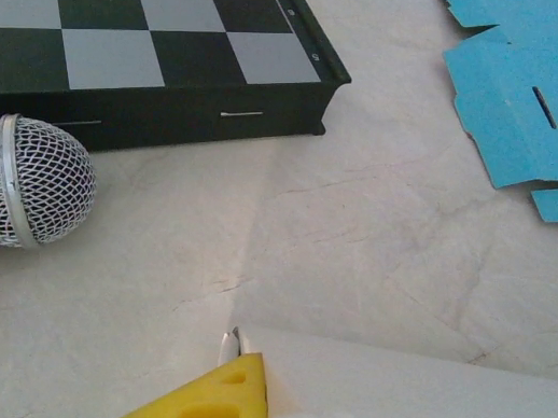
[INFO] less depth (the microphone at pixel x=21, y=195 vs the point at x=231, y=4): the microphone at pixel x=21, y=195
